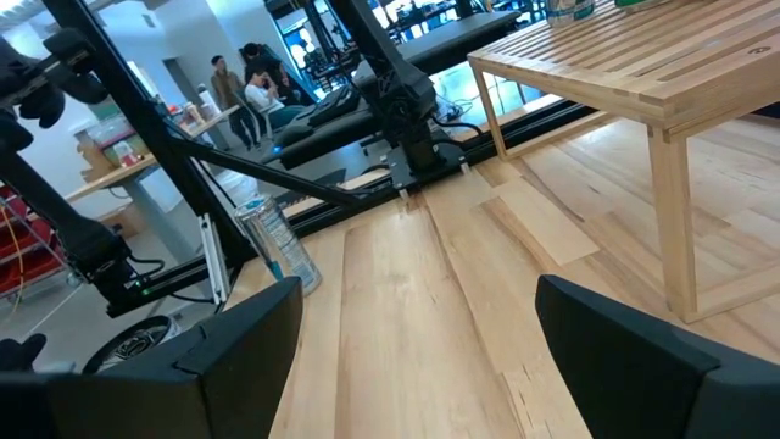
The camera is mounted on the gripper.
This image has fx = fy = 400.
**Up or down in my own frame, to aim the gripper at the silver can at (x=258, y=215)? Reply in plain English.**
To aim directly at the silver can at (x=258, y=215), the end effector must shift, in its own frame, down.

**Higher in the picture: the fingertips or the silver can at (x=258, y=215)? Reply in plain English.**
In the picture, the silver can at (x=258, y=215) appears higher than the fingertips.

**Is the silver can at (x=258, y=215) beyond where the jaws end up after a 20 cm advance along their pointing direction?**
Yes.

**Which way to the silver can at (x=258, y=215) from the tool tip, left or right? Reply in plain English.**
To bring the tool in line with the silver can at (x=258, y=215), nudge it left.

